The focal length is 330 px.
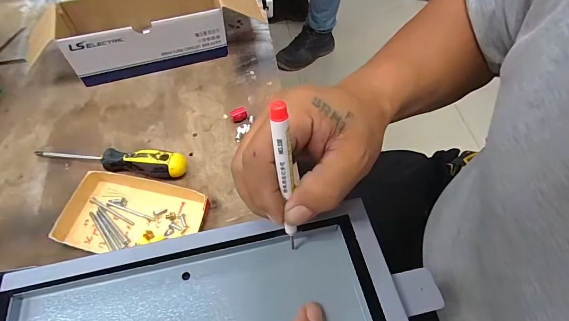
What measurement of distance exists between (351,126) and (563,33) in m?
0.133

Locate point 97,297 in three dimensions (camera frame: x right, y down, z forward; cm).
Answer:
(-14.1, 10.3, 24.5)

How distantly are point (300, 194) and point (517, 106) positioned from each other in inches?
6.46

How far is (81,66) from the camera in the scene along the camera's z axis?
45.2cm

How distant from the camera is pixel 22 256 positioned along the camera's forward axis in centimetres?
34.4

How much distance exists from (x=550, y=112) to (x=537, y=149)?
0.078ft

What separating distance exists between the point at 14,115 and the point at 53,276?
33.4 centimetres

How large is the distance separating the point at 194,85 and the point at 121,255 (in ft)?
0.993

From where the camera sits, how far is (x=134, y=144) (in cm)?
43.0

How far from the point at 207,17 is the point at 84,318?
387 millimetres

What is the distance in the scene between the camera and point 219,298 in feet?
0.805

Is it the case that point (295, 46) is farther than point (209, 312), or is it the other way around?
point (295, 46)

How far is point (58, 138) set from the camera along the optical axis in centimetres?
41.9

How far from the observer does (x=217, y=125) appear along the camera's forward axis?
444 mm

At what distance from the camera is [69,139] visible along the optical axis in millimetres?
420

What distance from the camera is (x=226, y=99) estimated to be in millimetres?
468

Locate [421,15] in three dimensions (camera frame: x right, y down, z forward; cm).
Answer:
(14.6, -15.5, 35.9)

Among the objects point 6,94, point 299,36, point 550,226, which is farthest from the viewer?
point 299,36

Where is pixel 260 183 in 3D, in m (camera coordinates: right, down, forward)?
(-0.015, 0.014, 0.203)

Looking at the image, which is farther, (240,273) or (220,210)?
(220,210)

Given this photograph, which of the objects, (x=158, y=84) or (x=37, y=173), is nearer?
(x=37, y=173)

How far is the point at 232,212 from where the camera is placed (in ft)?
1.232

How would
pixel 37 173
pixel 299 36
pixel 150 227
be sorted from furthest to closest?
1. pixel 299 36
2. pixel 37 173
3. pixel 150 227
